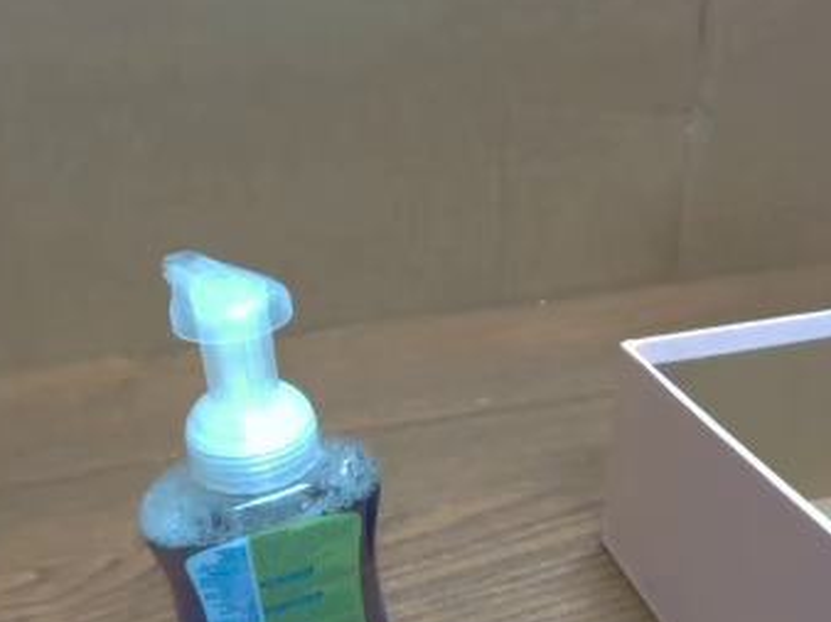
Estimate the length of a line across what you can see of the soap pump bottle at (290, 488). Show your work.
Actual size ≈ 7.8 cm
Opposite edges: (144, 500), (379, 481)
Size in pixels = √((379 − 144)² + (500 − 481)²) = 236 px
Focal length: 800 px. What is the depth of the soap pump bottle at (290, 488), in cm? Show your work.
Depth = focal length × actual size / size in pixels = 800 × 7.8 / 236 = 26.4 cm
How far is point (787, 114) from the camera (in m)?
0.60
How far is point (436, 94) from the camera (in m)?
0.56
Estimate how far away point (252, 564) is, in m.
0.26
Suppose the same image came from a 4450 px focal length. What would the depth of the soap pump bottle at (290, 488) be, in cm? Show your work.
Depth = focal length × actual size / size in pixels = 4450 × 7.8 / 236 = 147.1 cm
